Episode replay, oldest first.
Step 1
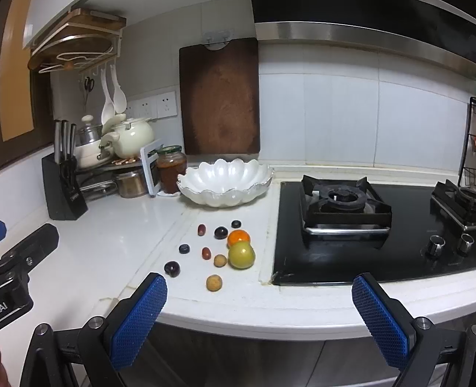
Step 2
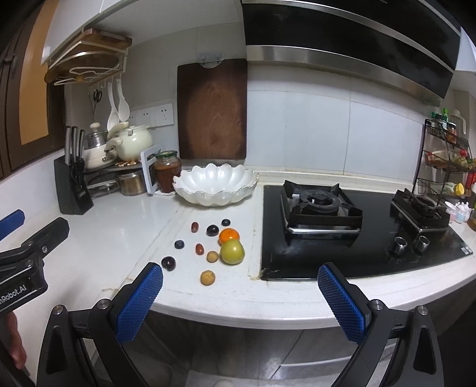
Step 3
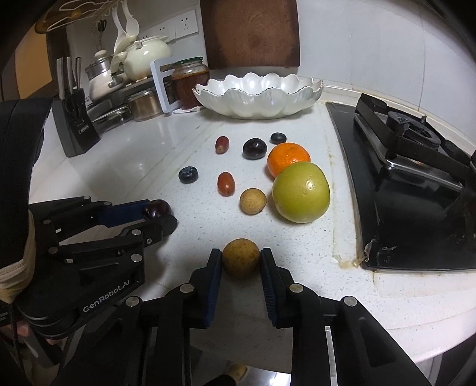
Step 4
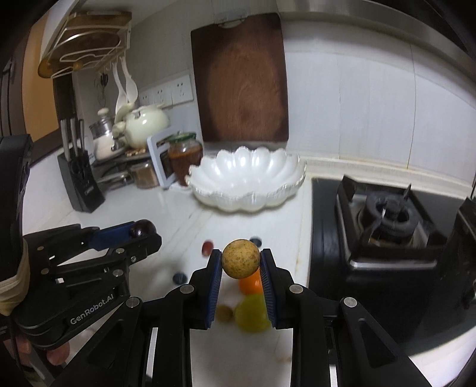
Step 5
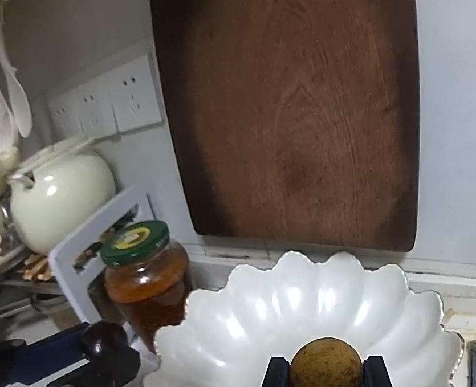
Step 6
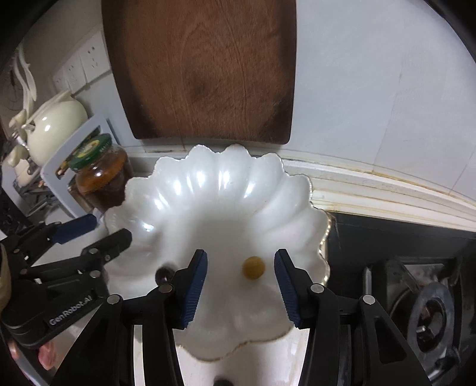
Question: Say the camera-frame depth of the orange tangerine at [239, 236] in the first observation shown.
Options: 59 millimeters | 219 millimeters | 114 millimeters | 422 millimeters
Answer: 422 millimeters

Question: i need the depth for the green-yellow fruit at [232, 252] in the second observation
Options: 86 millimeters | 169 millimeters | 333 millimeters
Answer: 333 millimeters

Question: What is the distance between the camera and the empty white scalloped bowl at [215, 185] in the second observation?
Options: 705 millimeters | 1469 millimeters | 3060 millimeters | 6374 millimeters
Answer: 705 millimeters

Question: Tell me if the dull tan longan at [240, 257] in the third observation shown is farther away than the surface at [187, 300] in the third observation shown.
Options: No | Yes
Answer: Yes

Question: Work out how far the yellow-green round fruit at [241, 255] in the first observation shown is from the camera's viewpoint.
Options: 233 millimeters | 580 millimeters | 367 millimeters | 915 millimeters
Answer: 367 millimeters

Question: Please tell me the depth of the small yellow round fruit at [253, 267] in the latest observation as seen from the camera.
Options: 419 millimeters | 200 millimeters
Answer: 200 millimeters

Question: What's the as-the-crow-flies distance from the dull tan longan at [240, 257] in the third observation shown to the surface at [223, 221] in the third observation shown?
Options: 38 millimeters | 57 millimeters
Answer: 57 millimeters

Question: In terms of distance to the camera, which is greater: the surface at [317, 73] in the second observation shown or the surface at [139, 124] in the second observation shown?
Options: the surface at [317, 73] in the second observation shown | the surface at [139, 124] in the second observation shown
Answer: the surface at [139, 124] in the second observation shown

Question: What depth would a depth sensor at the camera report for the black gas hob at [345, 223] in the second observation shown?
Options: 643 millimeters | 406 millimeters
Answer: 406 millimeters

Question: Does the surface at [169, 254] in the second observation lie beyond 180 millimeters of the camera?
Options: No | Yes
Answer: Yes

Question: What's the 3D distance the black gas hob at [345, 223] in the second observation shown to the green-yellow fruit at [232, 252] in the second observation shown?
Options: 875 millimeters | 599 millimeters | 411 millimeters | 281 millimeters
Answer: 281 millimeters

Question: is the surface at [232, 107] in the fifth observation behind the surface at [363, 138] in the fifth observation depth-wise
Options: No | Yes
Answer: Yes

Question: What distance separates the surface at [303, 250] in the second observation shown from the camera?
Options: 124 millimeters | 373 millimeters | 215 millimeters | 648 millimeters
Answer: 373 millimeters

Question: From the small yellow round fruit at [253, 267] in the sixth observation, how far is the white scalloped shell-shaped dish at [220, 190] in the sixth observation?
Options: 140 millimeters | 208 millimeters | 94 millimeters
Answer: 140 millimeters

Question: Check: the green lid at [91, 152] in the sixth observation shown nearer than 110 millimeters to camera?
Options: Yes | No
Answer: No

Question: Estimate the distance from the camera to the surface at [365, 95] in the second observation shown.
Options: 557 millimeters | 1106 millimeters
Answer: 557 millimeters

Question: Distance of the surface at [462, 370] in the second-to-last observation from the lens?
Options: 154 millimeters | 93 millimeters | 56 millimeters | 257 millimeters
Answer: 257 millimeters

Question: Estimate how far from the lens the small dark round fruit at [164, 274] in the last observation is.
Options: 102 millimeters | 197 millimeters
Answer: 197 millimeters

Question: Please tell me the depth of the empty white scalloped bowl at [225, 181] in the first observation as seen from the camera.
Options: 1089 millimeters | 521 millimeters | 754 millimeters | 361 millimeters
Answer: 754 millimeters

